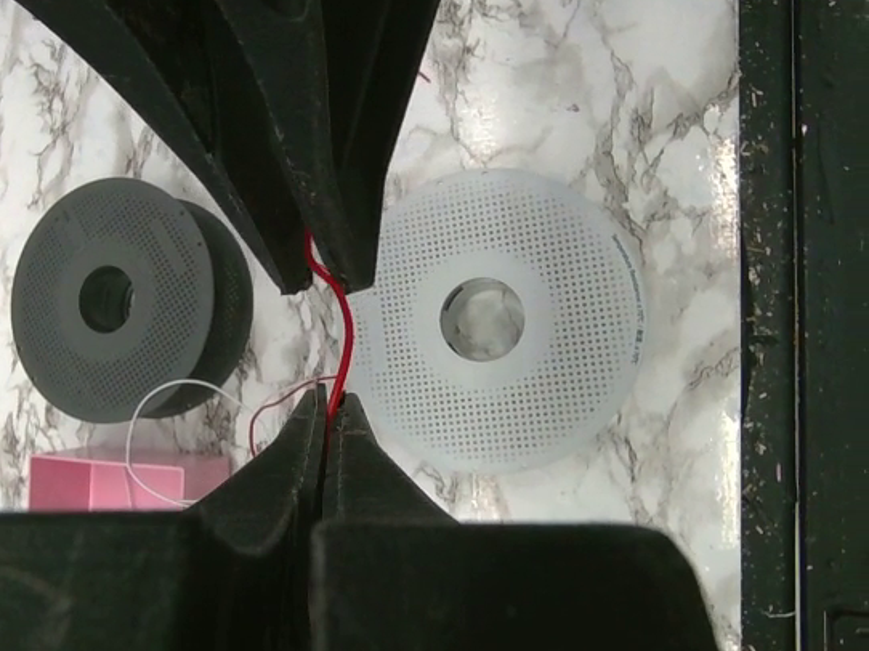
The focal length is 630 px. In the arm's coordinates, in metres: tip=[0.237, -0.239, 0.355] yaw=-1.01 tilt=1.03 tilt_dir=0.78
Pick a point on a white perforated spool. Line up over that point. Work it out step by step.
White perforated spool: pixel (513, 411)
Where the gripper would land: (495, 407)
Offset right in the picture ≈ 0.011 m
Offset up in the picture ≈ -0.002 m
Picture right, in the arm's axes = (cos(yaw), sin(yaw)) = (cos(-1.01), sin(-1.01)) = (0.532, -0.847)
Picture up, in the arm's axes = (-sin(yaw), cos(yaw)) = (0.847, 0.532)
Move = offset right × picture right + offset up × picture up = 0.011 × (0.532, -0.847) + (-0.002) × (0.847, 0.532) = (0.004, -0.010) m
New position = tip + move = (0.237, -0.239) + (0.004, -0.010) = (0.241, -0.249) m
Distance to move = √(0.004² + (-0.010)²) = 0.011 m
Lined up to begin with (within 0.02 m)? 0.011 < 0.02, so yes
